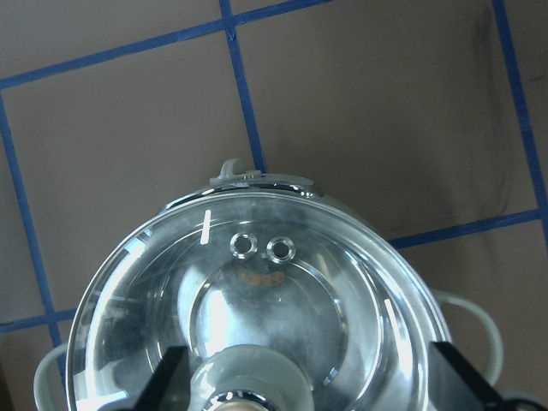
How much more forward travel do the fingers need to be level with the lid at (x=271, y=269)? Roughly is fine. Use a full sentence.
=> Along the tool axis, the lid at (x=271, y=269) sits beyond the tool tip by 14cm.
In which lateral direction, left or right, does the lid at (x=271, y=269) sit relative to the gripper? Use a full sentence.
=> To center on the lid at (x=271, y=269), the arm must translate left.
